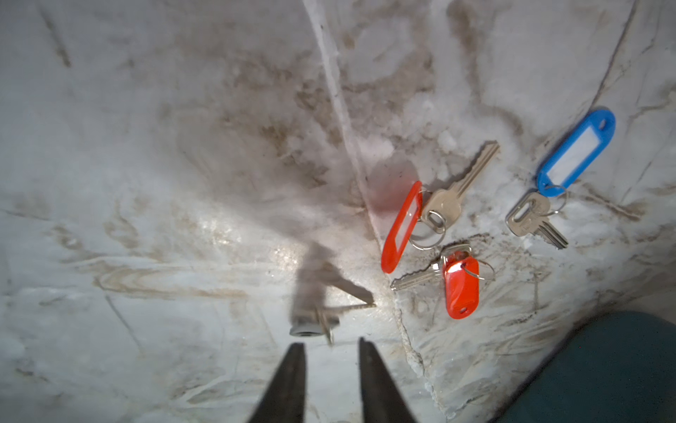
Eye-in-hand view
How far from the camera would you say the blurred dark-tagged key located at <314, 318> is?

14.8 cm

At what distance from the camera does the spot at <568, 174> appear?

13.1 cm

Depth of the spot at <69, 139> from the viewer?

9.9 cm

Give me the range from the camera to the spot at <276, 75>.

10.1 cm

